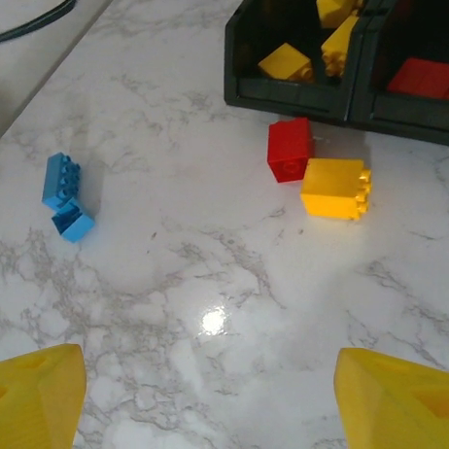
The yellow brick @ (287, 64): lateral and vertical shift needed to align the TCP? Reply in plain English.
You'd go 0.066 metres to the right and 0.055 metres up.
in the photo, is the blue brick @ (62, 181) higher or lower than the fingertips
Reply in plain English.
The blue brick @ (62, 181) is higher in the photo.
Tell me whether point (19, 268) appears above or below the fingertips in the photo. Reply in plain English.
In the photo, point (19, 268) is above the fingertips.
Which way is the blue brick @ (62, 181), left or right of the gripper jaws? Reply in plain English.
Left, I think.
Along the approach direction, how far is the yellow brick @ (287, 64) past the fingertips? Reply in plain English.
Still 0.294 metres.
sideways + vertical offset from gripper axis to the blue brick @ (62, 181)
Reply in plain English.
To center the blue brick @ (62, 181) on the tool axis, the gripper moves 0.158 metres to the left and 0.061 metres down.
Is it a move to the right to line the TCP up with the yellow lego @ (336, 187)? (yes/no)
yes
